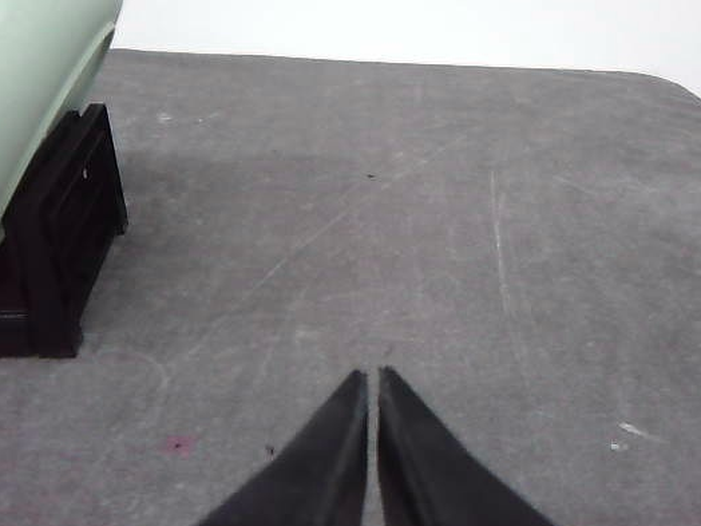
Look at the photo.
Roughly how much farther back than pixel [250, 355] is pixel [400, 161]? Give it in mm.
185

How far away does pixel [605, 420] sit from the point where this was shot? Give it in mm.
268

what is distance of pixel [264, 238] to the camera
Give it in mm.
375

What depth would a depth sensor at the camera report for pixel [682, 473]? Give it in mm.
247

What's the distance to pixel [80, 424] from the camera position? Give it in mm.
255

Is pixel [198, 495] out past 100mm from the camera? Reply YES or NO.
YES

